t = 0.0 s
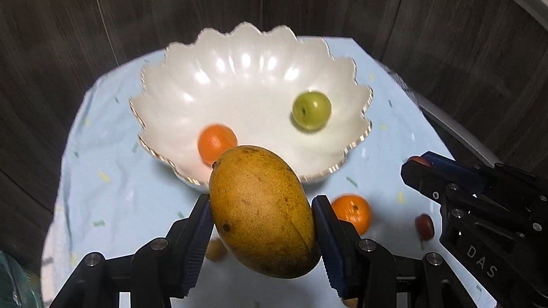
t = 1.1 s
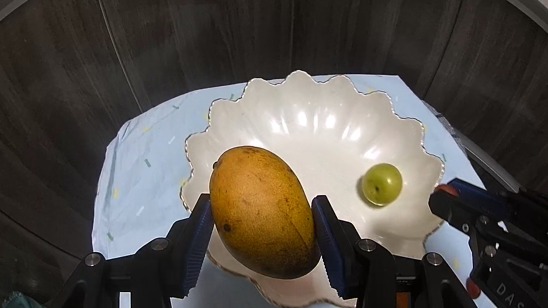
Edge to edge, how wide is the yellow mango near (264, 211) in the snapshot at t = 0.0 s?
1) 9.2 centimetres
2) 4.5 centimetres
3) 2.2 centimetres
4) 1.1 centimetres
2)
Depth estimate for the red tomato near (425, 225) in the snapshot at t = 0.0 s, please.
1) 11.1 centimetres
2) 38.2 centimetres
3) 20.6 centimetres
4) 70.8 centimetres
3)
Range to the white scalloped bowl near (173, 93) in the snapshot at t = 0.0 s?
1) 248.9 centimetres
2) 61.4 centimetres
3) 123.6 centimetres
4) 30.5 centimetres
4)
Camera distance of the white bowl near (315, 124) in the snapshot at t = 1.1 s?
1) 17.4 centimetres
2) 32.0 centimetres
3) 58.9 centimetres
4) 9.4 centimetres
2)
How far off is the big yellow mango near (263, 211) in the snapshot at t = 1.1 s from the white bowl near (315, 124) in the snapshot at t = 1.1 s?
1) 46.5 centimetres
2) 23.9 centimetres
2)
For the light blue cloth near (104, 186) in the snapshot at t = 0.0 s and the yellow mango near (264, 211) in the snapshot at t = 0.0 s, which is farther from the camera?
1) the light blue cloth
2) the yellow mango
1)
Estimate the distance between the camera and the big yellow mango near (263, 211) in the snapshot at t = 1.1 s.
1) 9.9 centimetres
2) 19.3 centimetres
1)
